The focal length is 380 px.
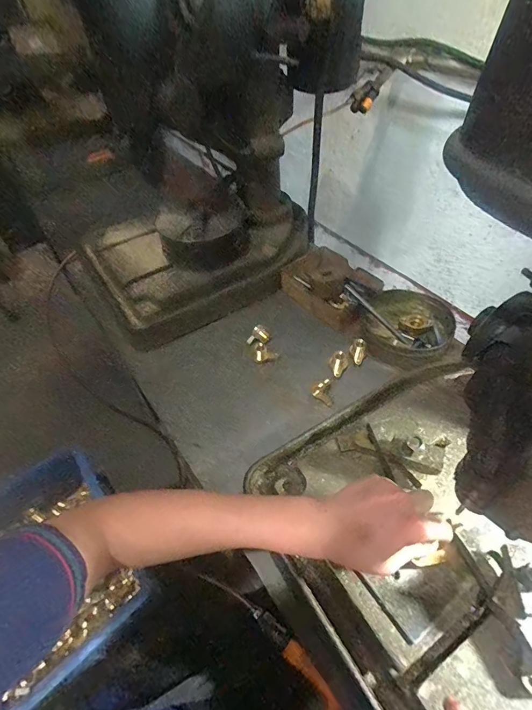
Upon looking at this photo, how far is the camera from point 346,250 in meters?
1.697

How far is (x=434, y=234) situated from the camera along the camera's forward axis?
4.147 ft

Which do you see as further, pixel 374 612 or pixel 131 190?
pixel 131 190

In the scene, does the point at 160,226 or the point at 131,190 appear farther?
the point at 131,190

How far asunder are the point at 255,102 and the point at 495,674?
854 millimetres

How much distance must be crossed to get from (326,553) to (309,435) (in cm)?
20.4

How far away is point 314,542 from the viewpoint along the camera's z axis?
33.0cm

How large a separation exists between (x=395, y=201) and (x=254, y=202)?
71.5cm

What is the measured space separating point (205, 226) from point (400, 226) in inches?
35.79

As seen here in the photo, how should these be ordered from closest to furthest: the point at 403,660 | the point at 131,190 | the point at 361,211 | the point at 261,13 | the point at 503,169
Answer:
the point at 503,169 < the point at 403,660 < the point at 261,13 < the point at 131,190 < the point at 361,211

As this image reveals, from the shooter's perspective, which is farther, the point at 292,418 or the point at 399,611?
the point at 292,418

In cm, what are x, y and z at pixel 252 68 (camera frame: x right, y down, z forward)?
(-2.2, -48.4, 63.7)

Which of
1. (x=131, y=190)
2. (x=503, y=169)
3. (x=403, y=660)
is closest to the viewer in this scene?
(x=503, y=169)

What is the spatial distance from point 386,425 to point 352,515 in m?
0.159

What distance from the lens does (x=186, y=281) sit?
72.8 centimetres

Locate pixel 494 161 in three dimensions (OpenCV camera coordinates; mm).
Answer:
(78, -66, 129)

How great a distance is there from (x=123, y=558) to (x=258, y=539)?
11.8 centimetres

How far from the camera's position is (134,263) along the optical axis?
0.777 metres

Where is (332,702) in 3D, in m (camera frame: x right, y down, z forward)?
(0.080, 0.416, 0.452)

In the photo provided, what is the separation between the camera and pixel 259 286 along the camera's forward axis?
2.526 feet

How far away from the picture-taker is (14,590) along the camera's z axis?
25.1 centimetres

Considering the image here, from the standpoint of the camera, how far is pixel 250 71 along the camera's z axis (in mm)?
638

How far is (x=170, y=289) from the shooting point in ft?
2.344
